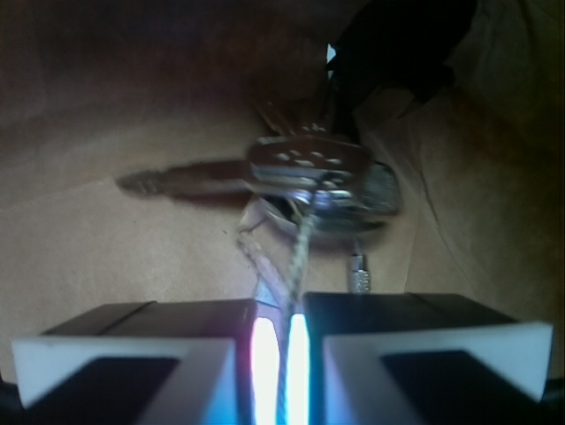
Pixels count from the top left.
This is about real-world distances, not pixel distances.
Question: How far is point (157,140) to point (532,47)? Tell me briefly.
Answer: roughly 9.4 centimeters

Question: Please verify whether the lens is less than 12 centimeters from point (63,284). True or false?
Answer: True

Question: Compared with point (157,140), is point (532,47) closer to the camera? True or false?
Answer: True

